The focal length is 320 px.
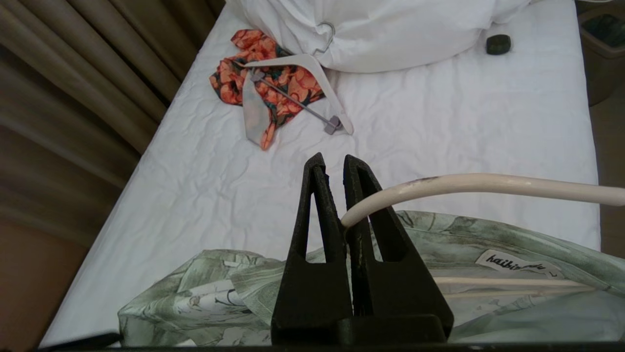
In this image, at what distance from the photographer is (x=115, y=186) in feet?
5.539

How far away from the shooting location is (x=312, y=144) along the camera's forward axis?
2.725 feet

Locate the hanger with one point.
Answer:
(488, 183)

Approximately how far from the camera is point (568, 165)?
2.080 ft

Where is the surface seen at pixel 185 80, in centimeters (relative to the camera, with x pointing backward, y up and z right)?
(-112.3, 34.9, -46.0)

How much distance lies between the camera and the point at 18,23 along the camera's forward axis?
114.3 centimetres

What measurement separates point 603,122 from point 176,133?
1.567m

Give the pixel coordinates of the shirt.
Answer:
(220, 283)

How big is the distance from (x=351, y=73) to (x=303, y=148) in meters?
0.273

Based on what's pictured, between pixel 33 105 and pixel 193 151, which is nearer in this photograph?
pixel 193 151

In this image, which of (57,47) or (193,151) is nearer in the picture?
(193,151)

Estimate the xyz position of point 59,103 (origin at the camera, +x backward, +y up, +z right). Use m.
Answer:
(-1.433, 0.340, -1.174)

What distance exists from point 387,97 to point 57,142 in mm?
1501

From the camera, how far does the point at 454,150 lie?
0.707 meters

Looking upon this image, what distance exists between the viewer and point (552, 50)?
30.28 inches

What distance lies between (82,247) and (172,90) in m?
0.941

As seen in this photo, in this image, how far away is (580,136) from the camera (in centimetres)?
66.2

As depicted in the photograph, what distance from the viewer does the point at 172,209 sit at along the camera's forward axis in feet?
2.835

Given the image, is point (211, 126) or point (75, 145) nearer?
point (211, 126)
